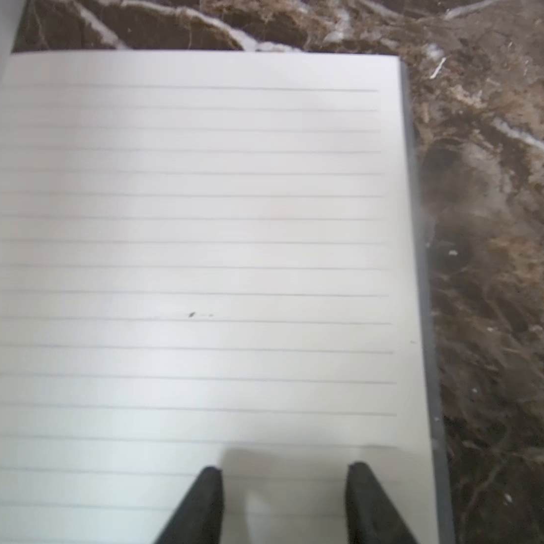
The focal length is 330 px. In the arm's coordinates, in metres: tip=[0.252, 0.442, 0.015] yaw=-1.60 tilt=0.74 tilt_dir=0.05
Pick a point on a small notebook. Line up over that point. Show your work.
Small notebook: at (175, 317)
Going straight down, the gripper lands at: (287, 475)
Error right in the image ≈ -0.039 m
Error up in the image ≈ 0.047 m
Image right, in the arm's axes = (cos(yaw), sin(yaw)) = (cos(-1.60), sin(-1.60)) = (-0.029, -1.000)
Image up, in the arm's axes = (-sin(yaw), cos(yaw)) = (1.000, -0.029)
Move = error right * image right + error up * image up = -0.039 * (-0.029, -1.000) + 0.047 * (1.000, -0.029) = (0.048, 0.038) m
Goal = tip + move = (0.252, 0.442) + (0.048, 0.038) = (0.300, 0.480) m
Distance to move = sqrt(0.048^2 + 0.038^2) = 0.061 m
Lined up to begin with (within 0.02 m)? 0.061 >= 0.02, so no
